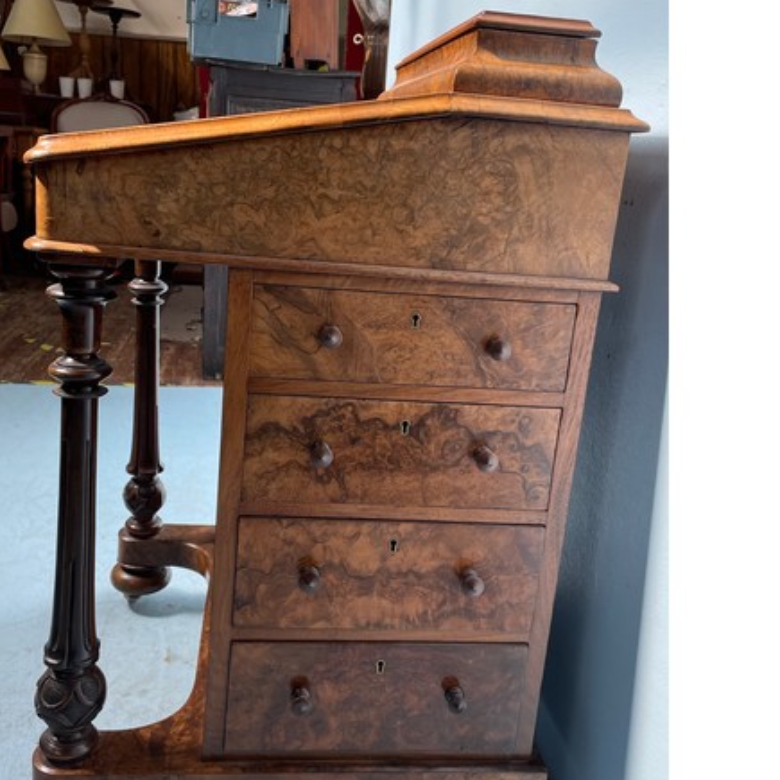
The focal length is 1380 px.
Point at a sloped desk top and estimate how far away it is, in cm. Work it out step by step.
Position in the image: (370, 169)
Edge pixels: (36, 212), (644, 126)
Apparent span = sqrt((644 - 36)**2 + (212 - 126)**2) = 614 px
Physical span ~ 54.0 cm
Distance = focal length * physical span / apparent span = 1380 * 54.0 / 614 = 121.4 cm
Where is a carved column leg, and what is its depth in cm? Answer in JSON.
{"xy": [74, 560], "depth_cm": 133.7}
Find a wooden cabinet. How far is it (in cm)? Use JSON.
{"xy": [345, 431], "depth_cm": 129.4}
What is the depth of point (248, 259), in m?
1.23
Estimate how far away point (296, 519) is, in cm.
131.5
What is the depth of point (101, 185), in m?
1.21
